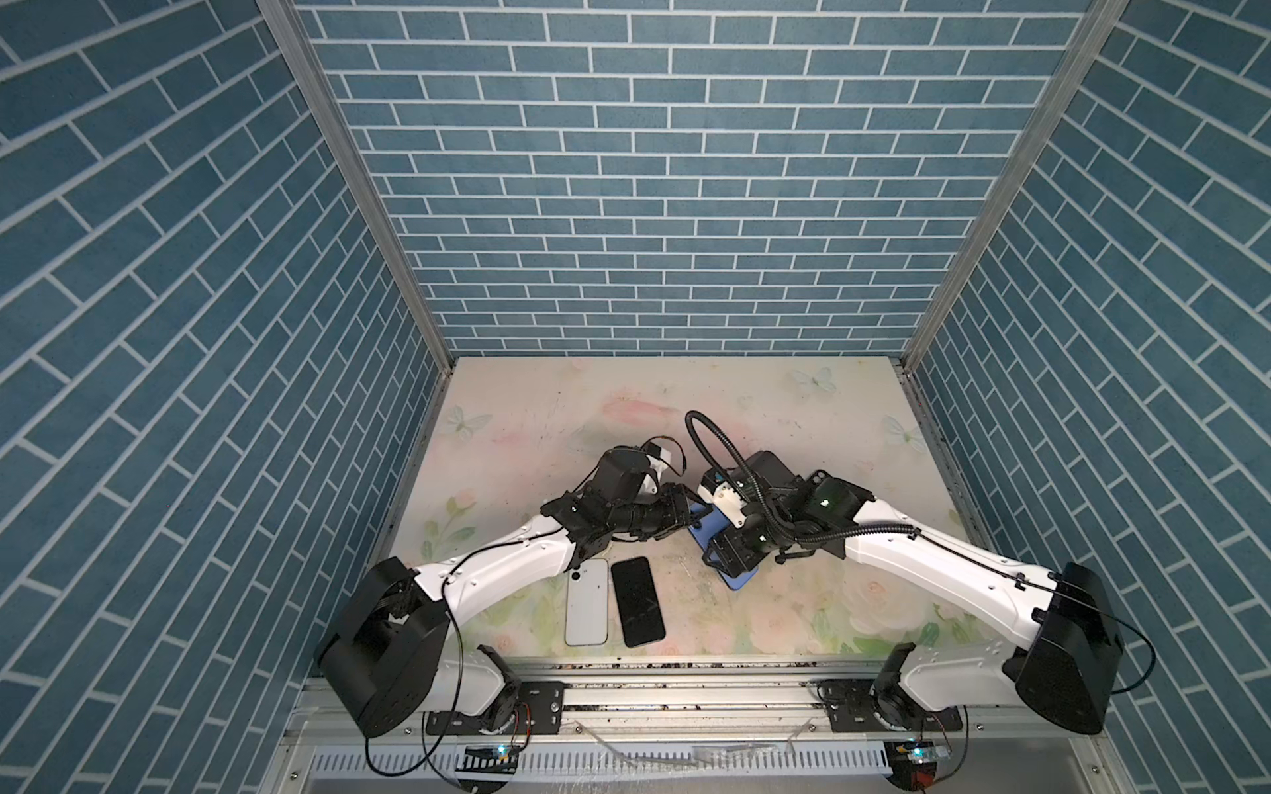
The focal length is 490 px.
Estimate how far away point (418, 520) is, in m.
0.960
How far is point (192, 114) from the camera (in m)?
0.583
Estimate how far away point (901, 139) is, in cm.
86.3
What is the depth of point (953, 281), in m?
1.080
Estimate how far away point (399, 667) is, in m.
0.413
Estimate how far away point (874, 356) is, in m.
1.253
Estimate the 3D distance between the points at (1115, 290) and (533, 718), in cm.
107.0
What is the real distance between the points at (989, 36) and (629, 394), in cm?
89.9
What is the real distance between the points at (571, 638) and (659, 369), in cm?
65.9
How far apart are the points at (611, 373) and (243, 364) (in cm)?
74.1
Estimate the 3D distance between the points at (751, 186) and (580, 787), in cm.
102.6
